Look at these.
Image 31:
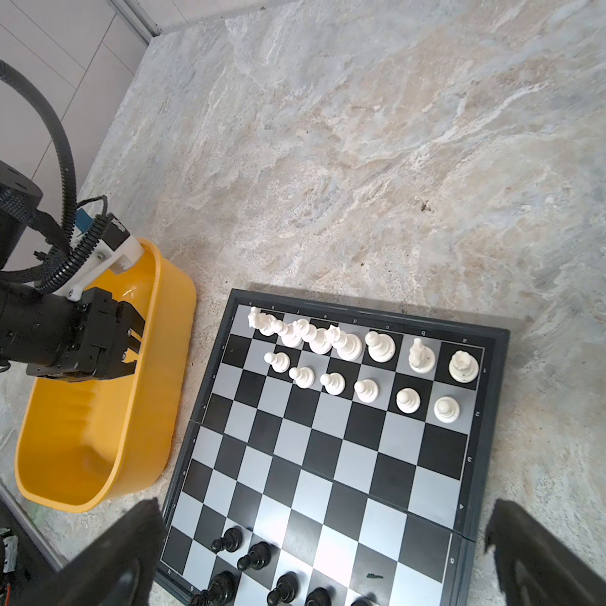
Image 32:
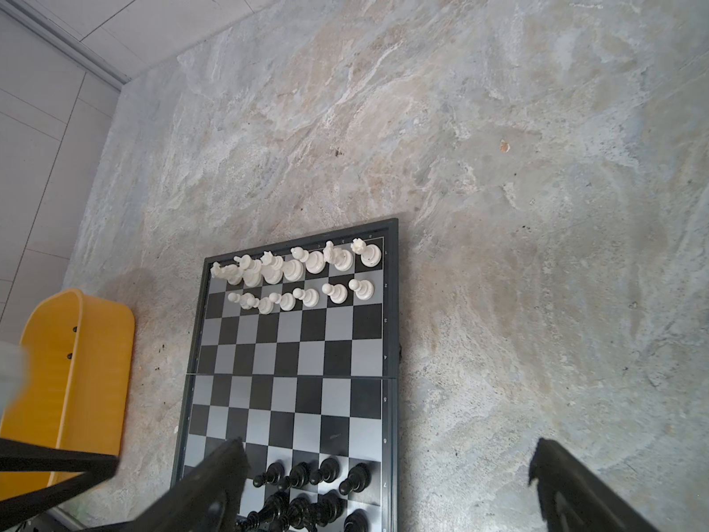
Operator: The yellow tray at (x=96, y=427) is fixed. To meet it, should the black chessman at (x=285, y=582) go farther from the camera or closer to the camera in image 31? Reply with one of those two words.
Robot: farther
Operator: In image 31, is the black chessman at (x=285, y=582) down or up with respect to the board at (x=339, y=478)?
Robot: down
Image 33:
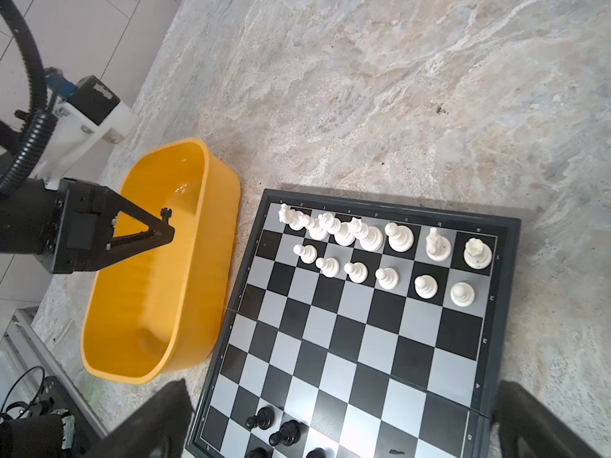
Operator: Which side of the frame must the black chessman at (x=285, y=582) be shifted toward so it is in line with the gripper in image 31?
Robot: right
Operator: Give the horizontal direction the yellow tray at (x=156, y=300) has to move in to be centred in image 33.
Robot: right
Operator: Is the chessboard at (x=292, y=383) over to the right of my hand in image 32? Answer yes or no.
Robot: no
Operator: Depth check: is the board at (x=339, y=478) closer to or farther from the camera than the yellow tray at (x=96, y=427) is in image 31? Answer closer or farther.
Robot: closer
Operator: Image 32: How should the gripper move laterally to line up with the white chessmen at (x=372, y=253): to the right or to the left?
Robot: left
